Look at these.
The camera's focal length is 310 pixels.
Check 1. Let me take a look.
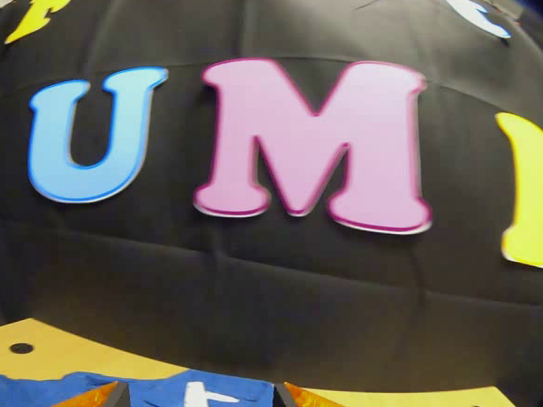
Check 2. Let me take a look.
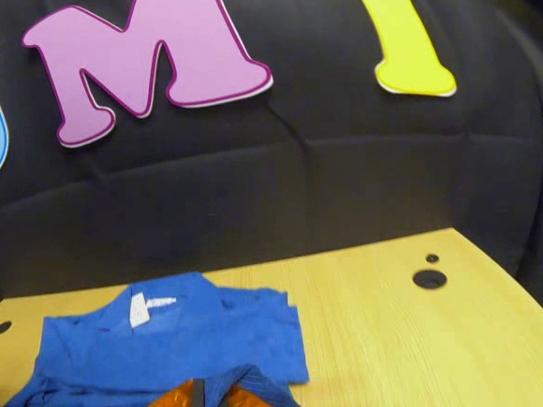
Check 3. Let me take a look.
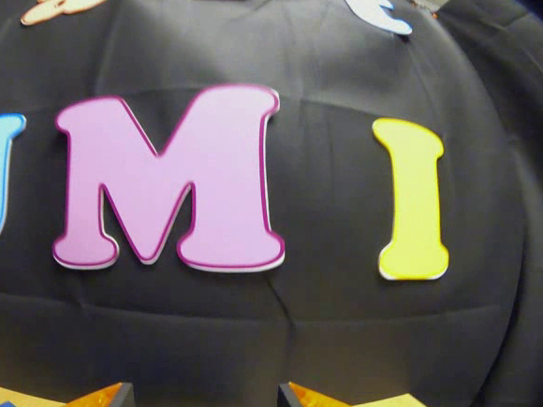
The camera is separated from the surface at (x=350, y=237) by 44.3 centimeters.
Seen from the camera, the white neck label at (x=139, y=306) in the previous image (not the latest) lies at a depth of 43.3 centimeters.
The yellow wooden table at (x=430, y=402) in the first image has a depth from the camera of 37.0 centimeters.
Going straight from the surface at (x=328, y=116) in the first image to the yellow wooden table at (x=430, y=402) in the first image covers 57.4 centimeters.
